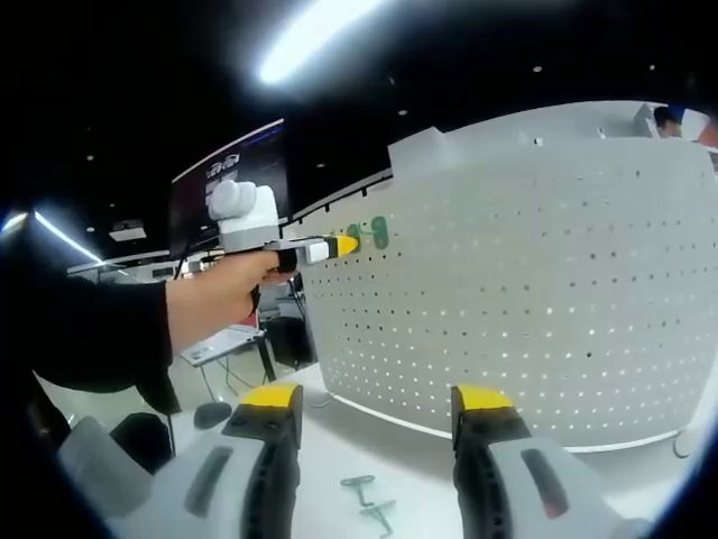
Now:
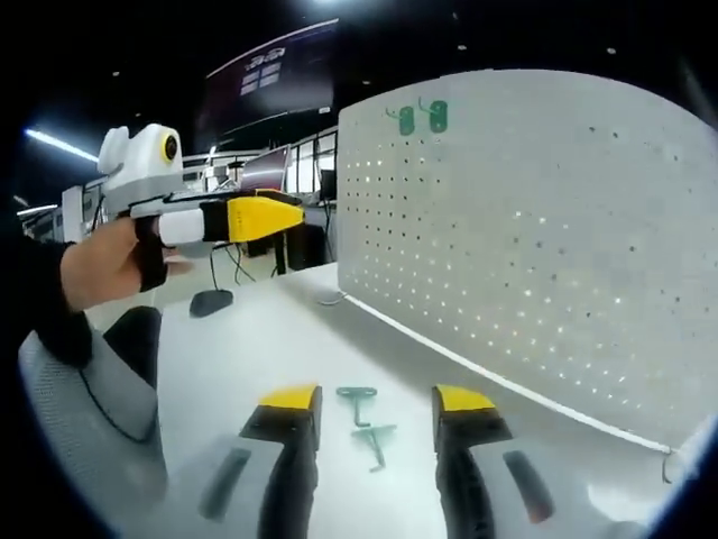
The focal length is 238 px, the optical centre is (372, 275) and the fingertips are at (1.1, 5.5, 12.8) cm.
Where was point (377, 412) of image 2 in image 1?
[379, 493]
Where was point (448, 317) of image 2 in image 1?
[437, 393]
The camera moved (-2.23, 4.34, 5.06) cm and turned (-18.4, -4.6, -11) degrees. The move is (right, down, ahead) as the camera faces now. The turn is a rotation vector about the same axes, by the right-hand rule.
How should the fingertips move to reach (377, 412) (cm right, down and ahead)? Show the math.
In image 1: (379, 493)
Lens distortion: too large to triangulate
Depth ≈ 22.3 cm
Right of the camera ≈ 0.5 cm
Down from the camera ≈ 14.5 cm
From the fingertips = (right, down, depth) - fingertips = (0.5, 14.5, 22.3) - (1.1, 5.5, 12.8) = (-0.6, 9.0, 9.5) cm
Between the fingers? no
